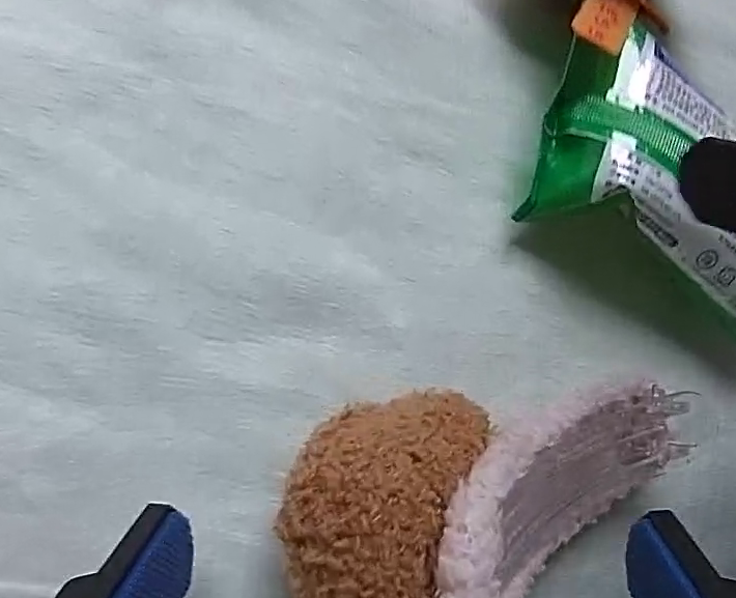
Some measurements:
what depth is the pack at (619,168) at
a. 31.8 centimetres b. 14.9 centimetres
b
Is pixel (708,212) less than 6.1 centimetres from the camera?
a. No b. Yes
a
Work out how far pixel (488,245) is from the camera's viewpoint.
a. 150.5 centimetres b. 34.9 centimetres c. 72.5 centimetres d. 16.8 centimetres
d
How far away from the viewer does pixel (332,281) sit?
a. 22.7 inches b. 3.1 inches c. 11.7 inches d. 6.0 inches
d
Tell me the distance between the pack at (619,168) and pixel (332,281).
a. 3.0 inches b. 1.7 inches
a
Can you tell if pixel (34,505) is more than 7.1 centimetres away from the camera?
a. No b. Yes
b
